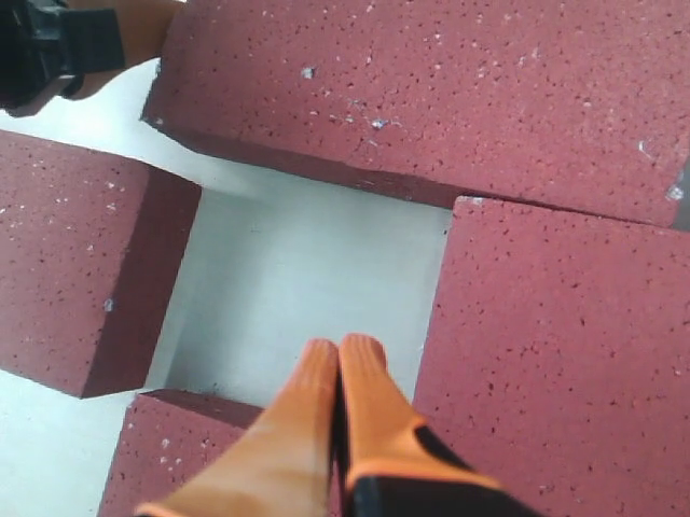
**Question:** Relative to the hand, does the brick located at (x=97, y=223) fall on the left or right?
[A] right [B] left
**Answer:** B

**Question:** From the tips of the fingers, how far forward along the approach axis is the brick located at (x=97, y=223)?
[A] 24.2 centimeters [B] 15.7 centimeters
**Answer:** B

